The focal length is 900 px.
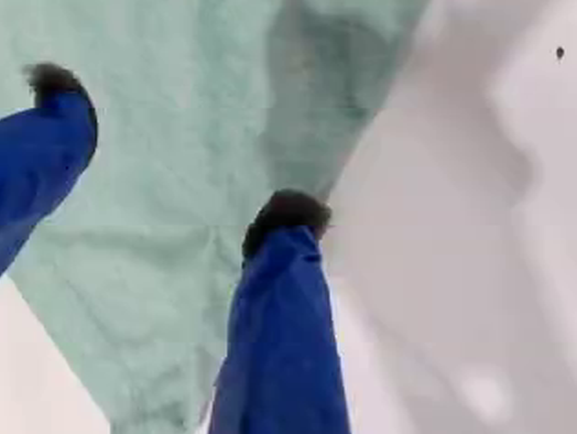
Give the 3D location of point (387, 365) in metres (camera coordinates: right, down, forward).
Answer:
(0.031, 0.046, 0.278)

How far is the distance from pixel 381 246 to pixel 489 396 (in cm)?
5.5

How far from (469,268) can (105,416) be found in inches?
6.01

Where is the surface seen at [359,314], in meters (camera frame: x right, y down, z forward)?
(0.022, 0.030, 0.278)

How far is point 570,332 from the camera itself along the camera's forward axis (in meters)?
0.254

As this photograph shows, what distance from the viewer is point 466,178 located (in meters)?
0.256

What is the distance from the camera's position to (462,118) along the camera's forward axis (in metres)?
0.252

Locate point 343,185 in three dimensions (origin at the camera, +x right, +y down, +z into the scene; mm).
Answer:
(16, -9, 270)

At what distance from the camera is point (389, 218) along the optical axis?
0.267 metres

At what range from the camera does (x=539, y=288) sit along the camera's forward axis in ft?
0.836

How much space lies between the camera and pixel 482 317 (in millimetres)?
263

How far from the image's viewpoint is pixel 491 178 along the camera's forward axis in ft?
0.831

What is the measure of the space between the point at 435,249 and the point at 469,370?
0.125 ft

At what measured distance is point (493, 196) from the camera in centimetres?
25.4

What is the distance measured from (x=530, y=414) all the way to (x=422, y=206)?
0.226 ft

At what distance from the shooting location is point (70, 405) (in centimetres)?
33.9
